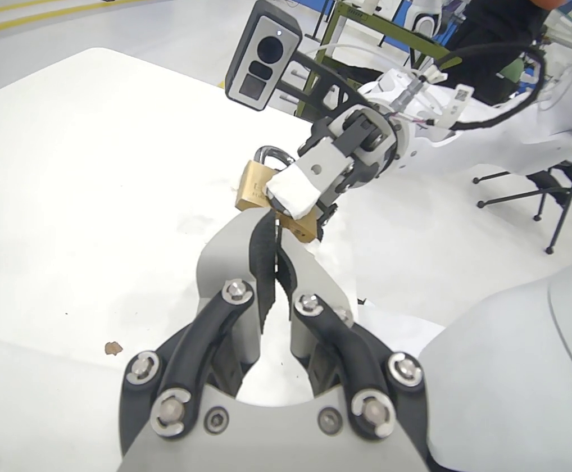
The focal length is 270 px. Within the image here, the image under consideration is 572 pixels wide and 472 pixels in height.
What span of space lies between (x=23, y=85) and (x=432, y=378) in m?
0.733

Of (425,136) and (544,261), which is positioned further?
(544,261)

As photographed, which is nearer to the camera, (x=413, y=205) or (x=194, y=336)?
(x=194, y=336)

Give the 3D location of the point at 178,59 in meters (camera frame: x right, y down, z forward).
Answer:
(-0.867, -1.419, 2.077)

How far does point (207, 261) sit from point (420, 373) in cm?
7.7

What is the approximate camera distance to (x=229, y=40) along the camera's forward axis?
2827mm

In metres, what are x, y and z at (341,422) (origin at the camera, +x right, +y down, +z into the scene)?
(0.013, 0.042, 0.060)

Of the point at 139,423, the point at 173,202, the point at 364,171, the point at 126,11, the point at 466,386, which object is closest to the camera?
the point at 139,423

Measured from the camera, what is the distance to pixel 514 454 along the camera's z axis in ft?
0.712

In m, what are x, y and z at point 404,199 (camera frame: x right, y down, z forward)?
(0.838, -0.261, 1.904)

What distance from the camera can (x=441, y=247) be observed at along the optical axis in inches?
66.05

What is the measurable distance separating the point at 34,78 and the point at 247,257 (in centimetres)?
57.6

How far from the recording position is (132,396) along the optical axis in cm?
6.5

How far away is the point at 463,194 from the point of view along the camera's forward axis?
2297 mm

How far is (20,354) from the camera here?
19.6 cm

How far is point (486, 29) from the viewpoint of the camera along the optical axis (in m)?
1.300

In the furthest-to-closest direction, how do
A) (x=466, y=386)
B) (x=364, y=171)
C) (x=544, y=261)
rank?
1. (x=544, y=261)
2. (x=466, y=386)
3. (x=364, y=171)

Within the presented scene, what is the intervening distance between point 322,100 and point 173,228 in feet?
0.724

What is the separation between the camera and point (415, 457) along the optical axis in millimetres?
54

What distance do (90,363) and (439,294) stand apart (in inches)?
60.39

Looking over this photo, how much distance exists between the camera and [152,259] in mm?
289

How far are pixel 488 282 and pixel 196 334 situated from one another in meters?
2.002

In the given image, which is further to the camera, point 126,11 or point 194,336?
point 126,11
